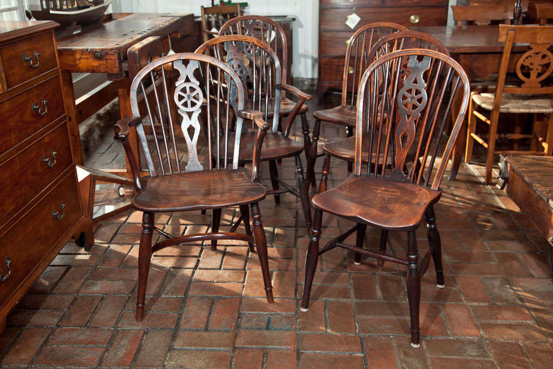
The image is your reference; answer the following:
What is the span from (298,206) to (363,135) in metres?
0.66

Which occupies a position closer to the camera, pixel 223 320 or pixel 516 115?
pixel 223 320

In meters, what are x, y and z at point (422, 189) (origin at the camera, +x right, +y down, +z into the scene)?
(0.59, 0.02, 2.14)

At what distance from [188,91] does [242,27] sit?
1430 millimetres

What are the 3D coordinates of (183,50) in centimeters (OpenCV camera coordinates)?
(-95, -138, 543)

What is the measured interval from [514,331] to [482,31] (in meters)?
2.61

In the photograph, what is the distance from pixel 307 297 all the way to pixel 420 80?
3.27 ft

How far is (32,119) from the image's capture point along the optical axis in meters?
2.12

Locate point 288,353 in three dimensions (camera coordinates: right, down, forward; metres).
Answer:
(0.04, 0.62, 1.95)

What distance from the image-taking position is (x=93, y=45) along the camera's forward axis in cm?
290

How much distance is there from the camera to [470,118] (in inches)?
146

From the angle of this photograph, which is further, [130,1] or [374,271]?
[130,1]

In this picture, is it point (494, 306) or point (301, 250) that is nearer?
point (494, 306)

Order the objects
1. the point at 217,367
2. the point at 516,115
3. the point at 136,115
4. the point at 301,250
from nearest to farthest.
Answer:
the point at 217,367
the point at 136,115
the point at 301,250
the point at 516,115

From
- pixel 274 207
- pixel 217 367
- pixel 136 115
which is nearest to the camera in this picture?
pixel 217 367

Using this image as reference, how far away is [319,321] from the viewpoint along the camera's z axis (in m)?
2.13

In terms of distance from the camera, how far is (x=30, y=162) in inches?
82.7

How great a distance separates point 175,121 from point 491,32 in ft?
8.65

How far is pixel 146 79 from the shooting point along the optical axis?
17.6ft

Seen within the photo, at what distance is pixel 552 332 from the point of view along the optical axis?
2.04 m

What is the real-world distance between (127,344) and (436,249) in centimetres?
130

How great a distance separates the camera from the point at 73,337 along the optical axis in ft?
6.72

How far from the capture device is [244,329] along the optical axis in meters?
2.08
